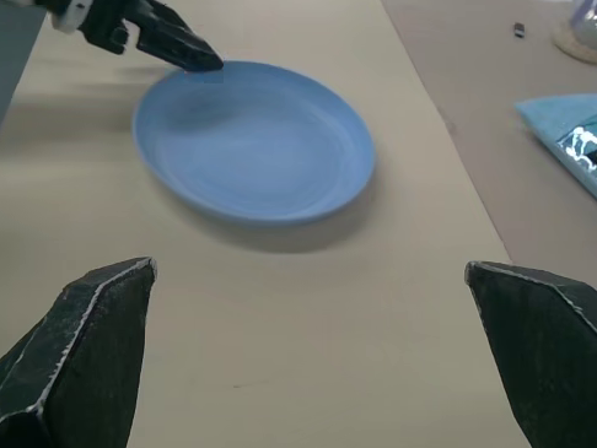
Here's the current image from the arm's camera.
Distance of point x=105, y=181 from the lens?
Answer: 33.5 cm.
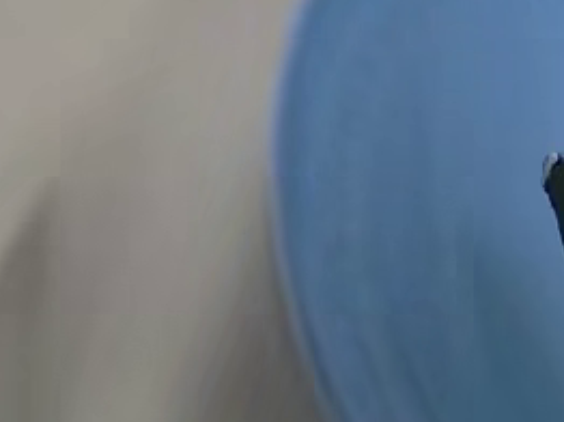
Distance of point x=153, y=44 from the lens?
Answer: 15.8 cm.
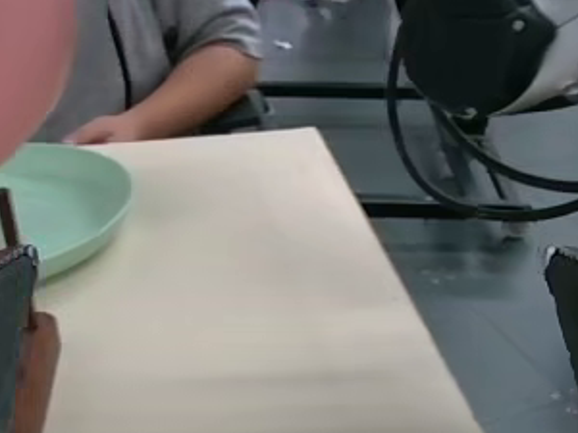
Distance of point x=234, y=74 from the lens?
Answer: 94.5 cm.
